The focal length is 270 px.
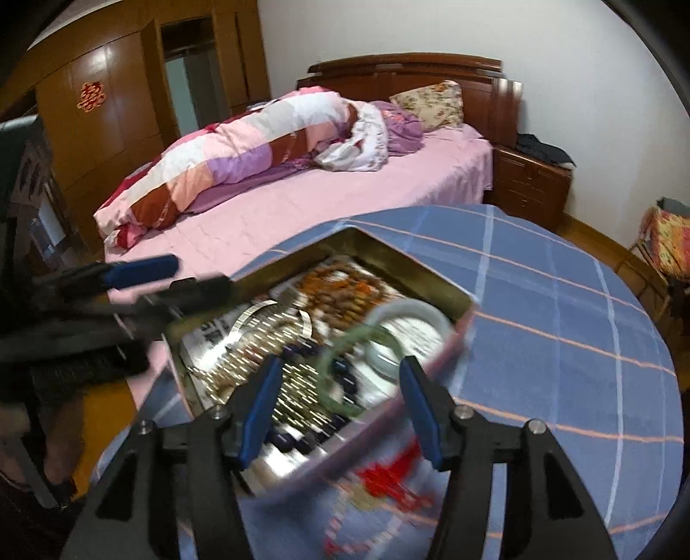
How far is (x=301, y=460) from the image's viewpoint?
5.63 inches

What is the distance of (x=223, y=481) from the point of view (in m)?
0.05

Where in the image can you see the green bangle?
(345, 345)

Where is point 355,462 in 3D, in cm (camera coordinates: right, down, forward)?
(1.3, 10.8, 14.5)

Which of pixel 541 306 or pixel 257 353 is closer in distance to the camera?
pixel 257 353

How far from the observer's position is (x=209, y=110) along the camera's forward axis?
7.580 feet

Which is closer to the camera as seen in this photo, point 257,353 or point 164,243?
point 257,353

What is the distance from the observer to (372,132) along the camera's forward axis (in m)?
0.93

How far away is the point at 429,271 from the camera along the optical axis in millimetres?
200

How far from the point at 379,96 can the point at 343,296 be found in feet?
6.75

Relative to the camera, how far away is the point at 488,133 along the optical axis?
4.070 ft

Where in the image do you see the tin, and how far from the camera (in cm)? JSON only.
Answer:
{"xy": [414, 267], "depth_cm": 21.3}

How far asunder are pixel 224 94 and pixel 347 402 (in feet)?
10.25

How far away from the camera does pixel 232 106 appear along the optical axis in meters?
2.17

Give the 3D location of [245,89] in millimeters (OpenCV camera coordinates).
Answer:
(-1019, -2301, 2181)

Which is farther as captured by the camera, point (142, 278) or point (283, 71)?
point (283, 71)

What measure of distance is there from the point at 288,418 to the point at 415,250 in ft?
0.71

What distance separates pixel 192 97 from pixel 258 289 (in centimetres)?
374.3

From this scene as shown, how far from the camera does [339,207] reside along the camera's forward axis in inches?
27.40
